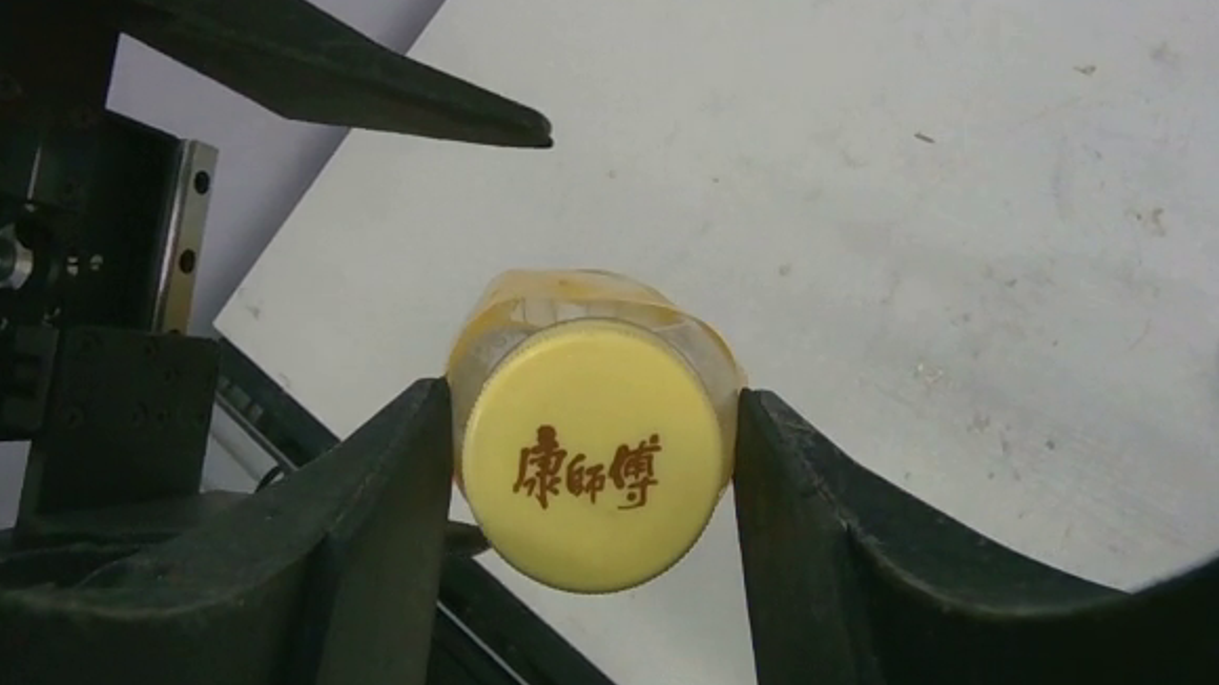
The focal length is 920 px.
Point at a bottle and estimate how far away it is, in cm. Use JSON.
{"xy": [595, 381], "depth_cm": 11.9}
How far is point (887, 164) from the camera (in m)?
0.526
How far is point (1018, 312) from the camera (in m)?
0.470
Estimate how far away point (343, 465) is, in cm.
10.4
